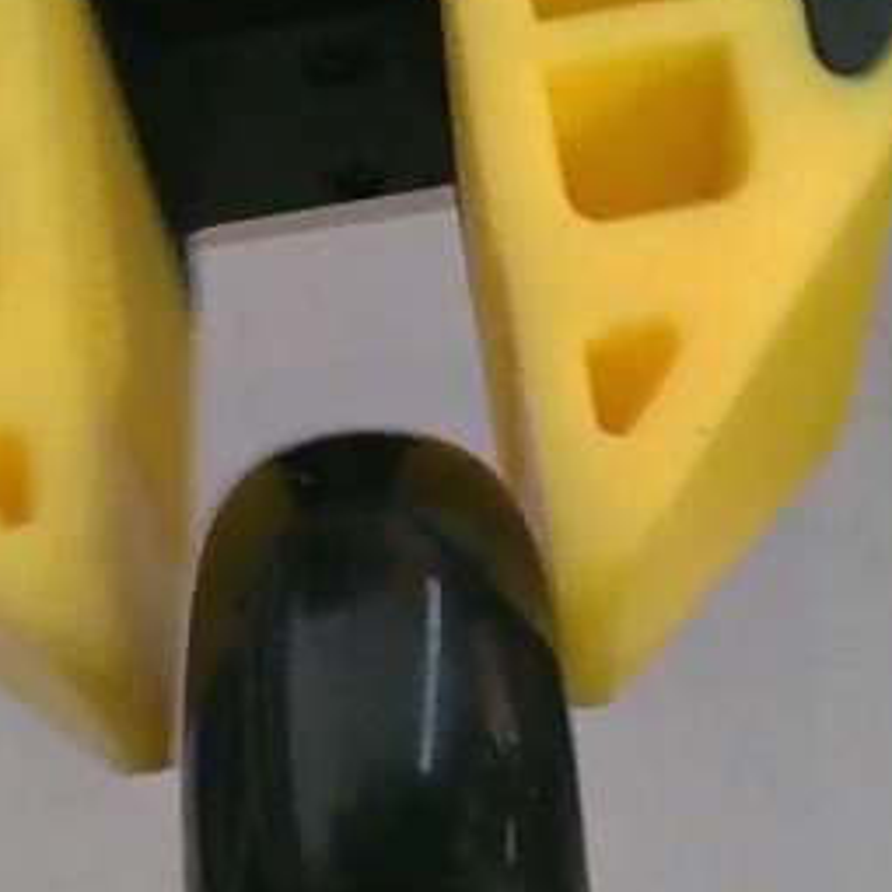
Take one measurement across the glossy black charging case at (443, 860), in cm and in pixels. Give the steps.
Actual span ≈ 1.8 cm
Opposite edges: (188, 877), (586, 852)
Span in pixels = √((586 − 188)² + (877 − 852)²) = 399 px
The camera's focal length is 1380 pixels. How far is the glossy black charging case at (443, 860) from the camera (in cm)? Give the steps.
Depth = focal length × actual span / span in pixels = 1380 × 1.8 / 399 = 6.2 cm
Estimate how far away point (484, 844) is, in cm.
5.9
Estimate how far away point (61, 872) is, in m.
0.409
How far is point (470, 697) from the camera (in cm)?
6.1
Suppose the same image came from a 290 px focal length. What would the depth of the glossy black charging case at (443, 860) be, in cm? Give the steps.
Depth = focal length × actual span / span in pixels = 290 × 1.8 / 399 = 1.3 cm
